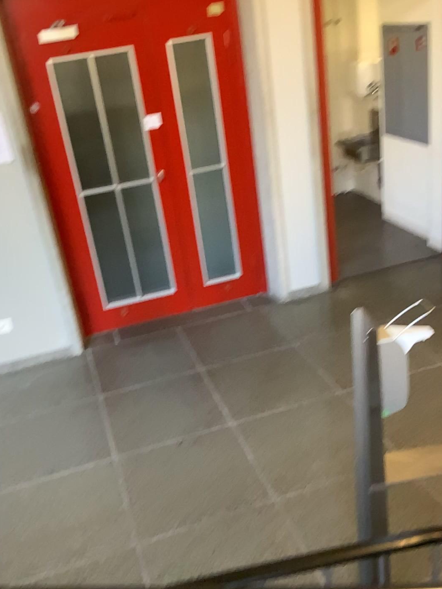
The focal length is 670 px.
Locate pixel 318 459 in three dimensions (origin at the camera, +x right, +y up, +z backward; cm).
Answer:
(49, -83, -337)

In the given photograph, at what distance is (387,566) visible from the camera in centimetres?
265

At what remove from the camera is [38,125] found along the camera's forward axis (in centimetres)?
436

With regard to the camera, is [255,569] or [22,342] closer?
[255,569]

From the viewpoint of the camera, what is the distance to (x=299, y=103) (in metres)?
4.67

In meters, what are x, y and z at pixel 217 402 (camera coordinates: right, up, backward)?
(-0.02, -0.65, -3.99)

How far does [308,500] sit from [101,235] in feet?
8.47

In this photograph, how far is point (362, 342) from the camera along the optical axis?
6.26 feet

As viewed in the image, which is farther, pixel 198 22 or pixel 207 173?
pixel 207 173

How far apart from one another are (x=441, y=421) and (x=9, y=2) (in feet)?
11.5

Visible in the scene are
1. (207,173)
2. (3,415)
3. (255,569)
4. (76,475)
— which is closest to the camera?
(255,569)

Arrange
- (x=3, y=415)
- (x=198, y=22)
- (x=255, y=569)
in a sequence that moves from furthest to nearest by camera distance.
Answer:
(x=198, y=22) > (x=3, y=415) > (x=255, y=569)

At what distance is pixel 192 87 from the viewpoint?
467cm

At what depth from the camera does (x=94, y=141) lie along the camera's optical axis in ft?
15.1

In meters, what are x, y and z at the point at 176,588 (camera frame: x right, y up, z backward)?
(-0.07, -0.49, -1.11)

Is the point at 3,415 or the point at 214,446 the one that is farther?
the point at 3,415

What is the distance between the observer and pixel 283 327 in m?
4.80

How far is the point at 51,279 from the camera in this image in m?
4.64

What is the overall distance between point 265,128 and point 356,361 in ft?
10.1

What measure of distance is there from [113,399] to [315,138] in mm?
2311

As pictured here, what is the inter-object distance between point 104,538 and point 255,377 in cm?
149

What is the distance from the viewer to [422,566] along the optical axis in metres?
2.69

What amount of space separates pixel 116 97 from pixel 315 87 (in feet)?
4.49
